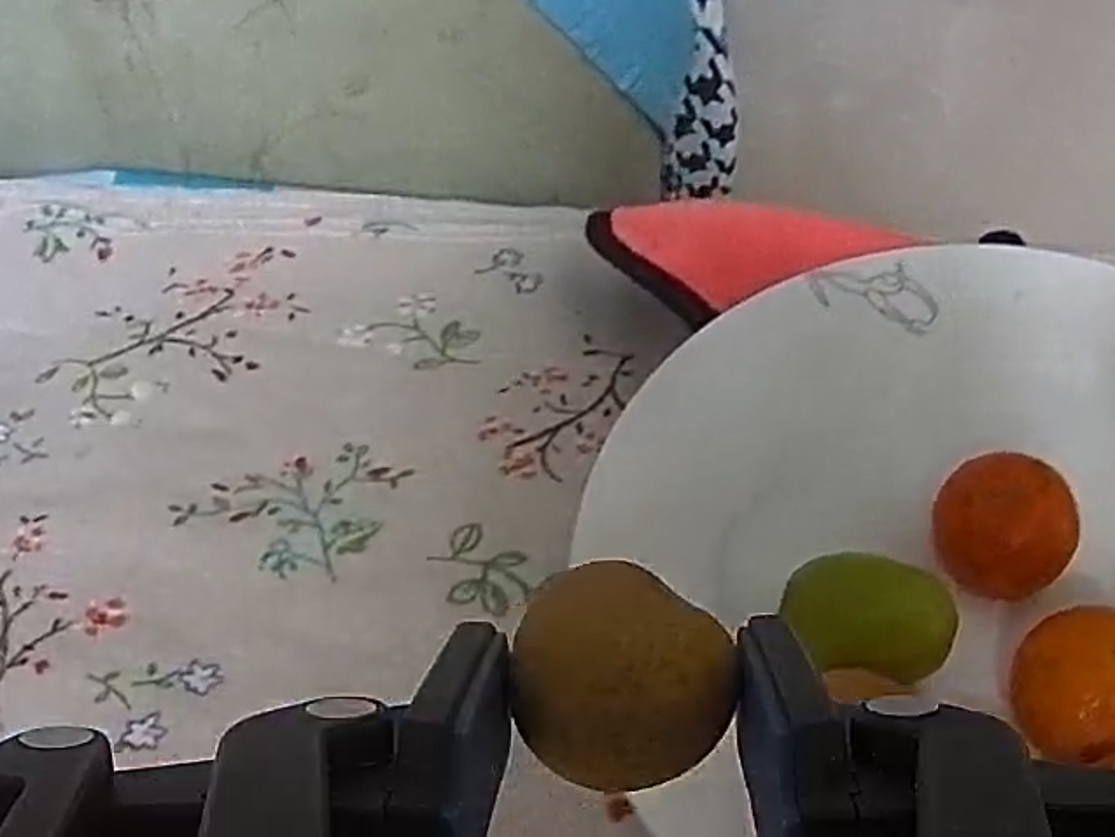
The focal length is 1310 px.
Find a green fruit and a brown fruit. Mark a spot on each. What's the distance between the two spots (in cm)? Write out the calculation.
Green fruit: at (860, 610), depth ~ 24.9 cm
Brown fruit: at (627, 680), depth ~ 14.0 cm
Offset in the image plane ~ 4.7 cm
Depth offset = 24.9 - 14.0 = 10.9 cm
Straight-line distance = sqrt(offset in the image plane**2 + depth offset**2) = sqrt(4.7**2 + 10.9**2) = 11.9 cm
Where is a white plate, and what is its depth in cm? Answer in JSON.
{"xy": [811, 421], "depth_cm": 31.0}
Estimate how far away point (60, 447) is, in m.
0.316
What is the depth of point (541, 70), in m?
0.393
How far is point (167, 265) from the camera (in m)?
0.379
